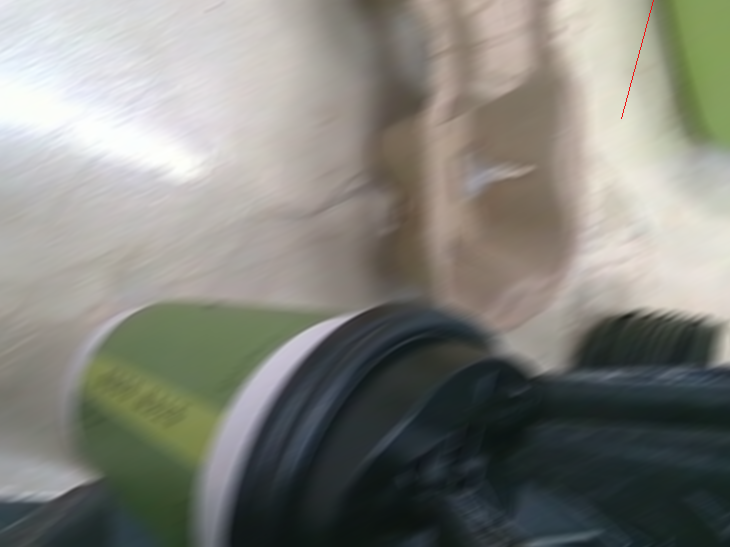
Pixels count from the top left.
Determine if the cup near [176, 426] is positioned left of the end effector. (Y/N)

Y

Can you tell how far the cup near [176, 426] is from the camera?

Close to 155 millimetres.

